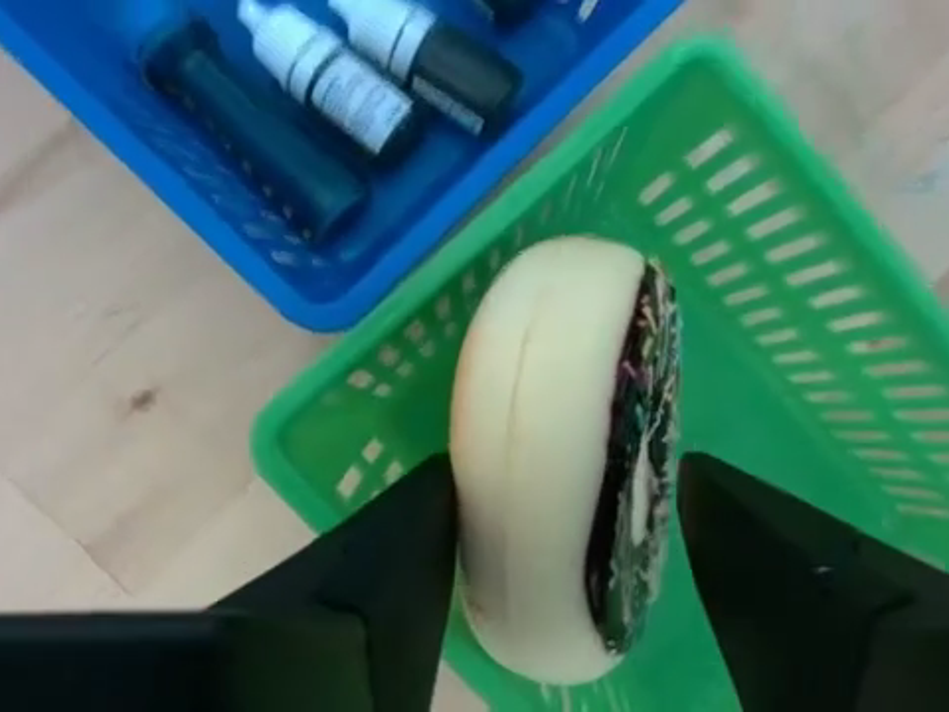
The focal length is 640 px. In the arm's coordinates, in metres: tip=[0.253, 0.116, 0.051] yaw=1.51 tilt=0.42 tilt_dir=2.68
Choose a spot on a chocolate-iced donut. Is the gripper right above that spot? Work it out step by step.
Chocolate-iced donut: pixel (550, 455)
Where the gripper would land: (566, 474)
Offset right in the image: about -0.008 m
Offset up in the image: about 0.006 m
Image right, in the arm's axes = (cos(yaw), sin(yaw)) = (cos(1.51), sin(1.51)) = (0.061, 0.998)
Image up, in the arm's axes = (-sin(yaw), cos(yaw)) = (-0.998, 0.061)
Move = offset right * image right + offset up * image up = -0.008 * (0.061, 0.998) + 0.006 * (-0.998, 0.061) = (-0.006, -0.008) m
New position = tip + move = (0.253, 0.116) + (-0.006, -0.008) = (0.247, 0.108) m
Distance to move = sqrt((-0.006)^2 + (-0.008)^2) = 0.010 m
Lined up (within 0.02 m)? 0.010 < 0.02, so yes
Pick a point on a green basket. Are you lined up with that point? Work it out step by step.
Green basket: pixel (819, 339)
Where the gripper would land: (566, 474)
Offset right in the image: about 0.069 m
Offset up in the image: about 0.026 m
Image right, in the arm's axes = (cos(yaw), sin(yaw)) = (cos(1.51), sin(1.51)) = (0.061, 0.998)
Image up, in the arm's axes = (-sin(yaw), cos(yaw)) = (-0.998, 0.061)
Move = offset right * image right + offset up * image up = 0.069 * (0.061, 0.998) + 0.026 * (-0.998, 0.061) = (-0.022, 0.070) m
New position = tip + move = (0.253, 0.116) + (-0.022, 0.070) = (0.231, 0.186) m
Distance to move = sqrt((-0.022)^2 + 0.070^2) = 0.073 m
Lined up (within 0.02 m)? 0.073 >= 0.02, so no
